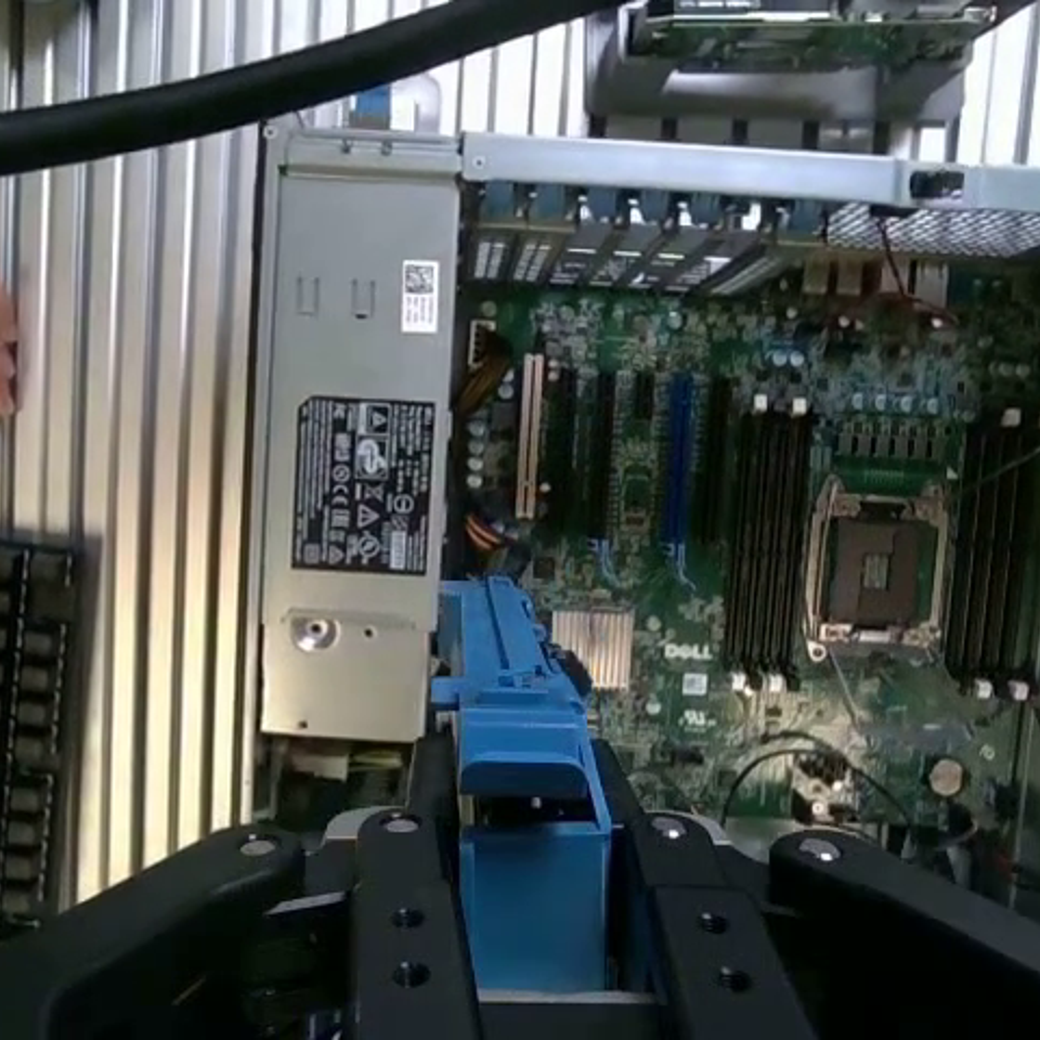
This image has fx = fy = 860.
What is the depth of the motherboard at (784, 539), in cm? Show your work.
Physical span: about 31.9 cm
Edges: (463, 520), (1034, 554)
Span in pixels = sqrt((1034 - 463)^2 + (554 - 520)^2) = 572 px
Depth = focal length * physical span / span in pixels = 860 * 31.9 / 572 = 48.0 cm
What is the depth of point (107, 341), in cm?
48.0
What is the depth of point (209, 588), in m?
0.492
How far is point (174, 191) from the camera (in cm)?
47.2
